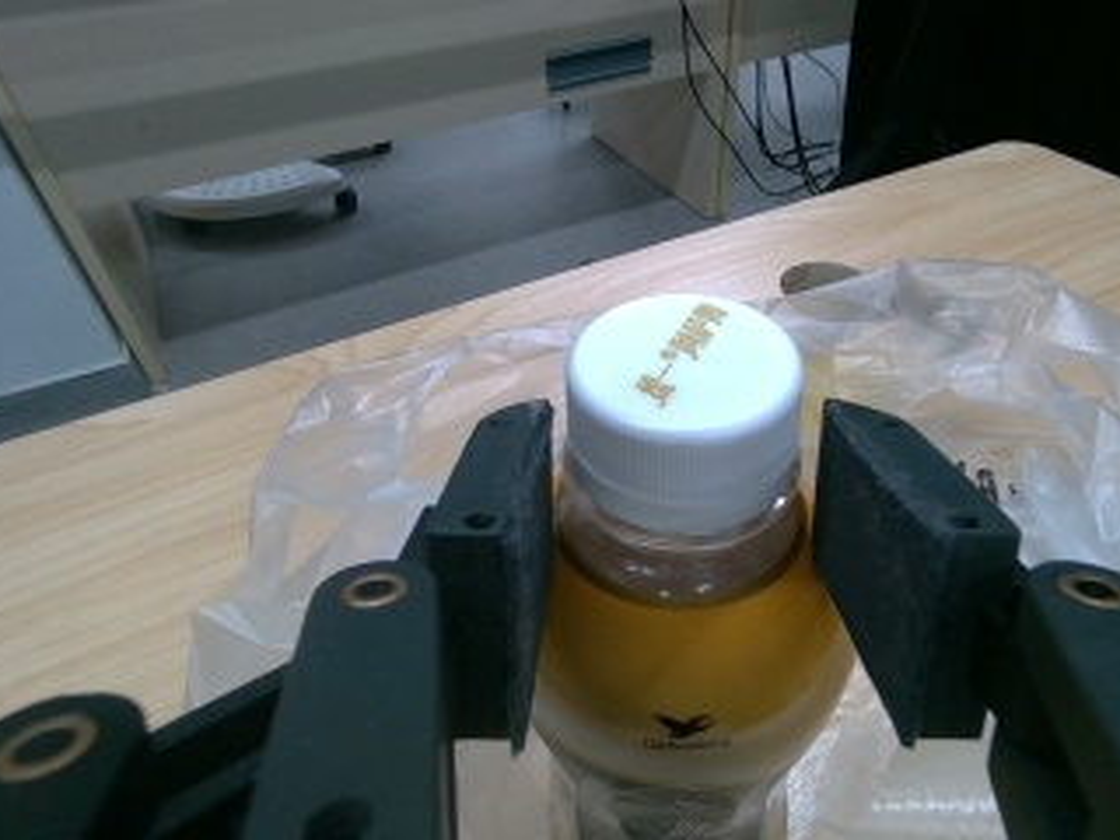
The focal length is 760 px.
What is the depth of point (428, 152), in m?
2.03
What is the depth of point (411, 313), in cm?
146.8
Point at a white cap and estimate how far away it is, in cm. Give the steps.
Location: (684, 365)
Endpoints: (684, 295), (684, 533)
Size in the image = 533 - 295 = 238 px
True size ~ 2.7 cm
Depth = focal length * true size / size in the image = 760 * 2.7 / 238 = 8.6 cm
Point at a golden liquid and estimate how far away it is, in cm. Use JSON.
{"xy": [691, 691], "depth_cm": 8.8}
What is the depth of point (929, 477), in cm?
8.0
